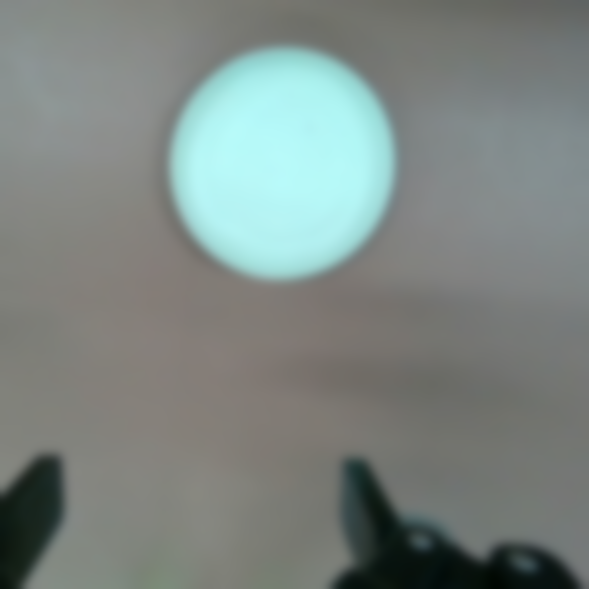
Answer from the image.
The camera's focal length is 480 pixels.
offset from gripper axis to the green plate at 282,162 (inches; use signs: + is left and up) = (-2, +6)
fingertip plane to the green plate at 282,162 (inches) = 14
